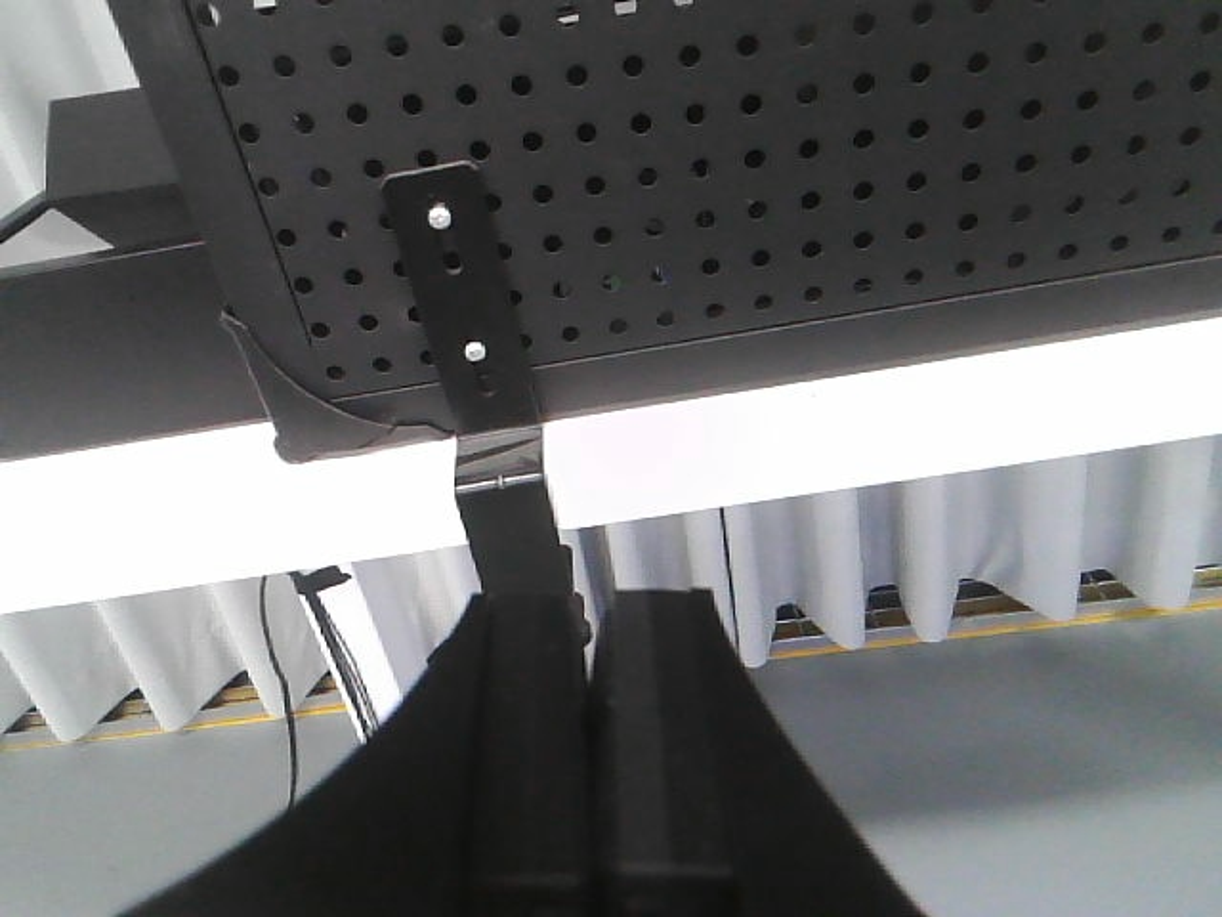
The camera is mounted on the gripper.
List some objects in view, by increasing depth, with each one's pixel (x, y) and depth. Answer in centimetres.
black perforated metal panel: [657, 172]; 28.8 cm
white pleated curtain: [1148, 516]; 122.3 cm
white pleated curtain: [178, 648]; 133.7 cm

